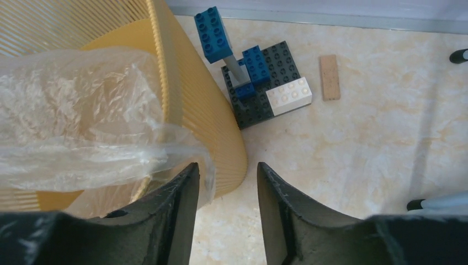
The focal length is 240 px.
How much approach distance remains between the fingertips and the small wooden block, in centimetres?
=> 25.8
Quick one: lateral offset from the jaws to the small wooden block, in centimetres? Count right as positive.
=> +16.2
